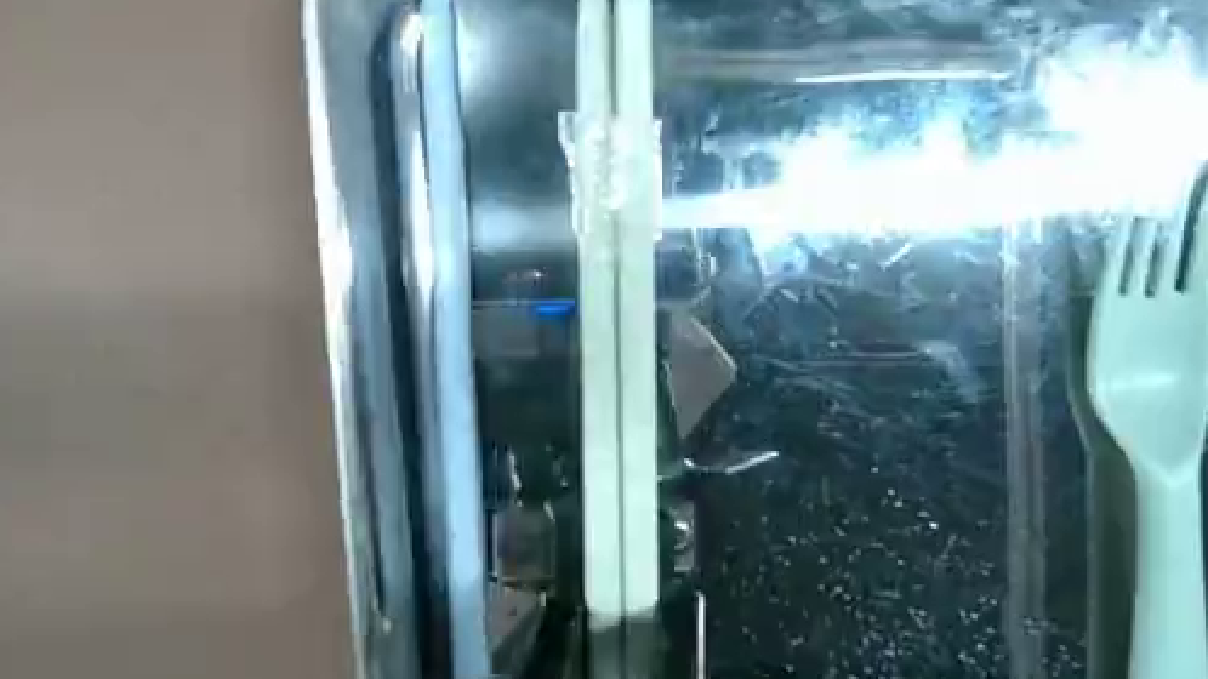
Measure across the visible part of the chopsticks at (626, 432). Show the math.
Actual size ≈ 1.3 cm
Edge pixels: (580, 432), (658, 432)
Size in pixels = 658 − 580 = 78 px
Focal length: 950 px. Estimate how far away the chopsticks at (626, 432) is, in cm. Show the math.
Distance from the camera = focal length × actual size / size in pixels = 950 × 1.3 / 78 = 15.8 cm
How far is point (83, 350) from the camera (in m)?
0.171
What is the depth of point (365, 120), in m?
0.165
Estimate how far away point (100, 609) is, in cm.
17.3
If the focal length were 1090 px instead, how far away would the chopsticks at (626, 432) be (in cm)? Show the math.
Distance from the camera = focal length × actual size / size in pixels = 1090 × 1.3 / 78 = 18.2 cm
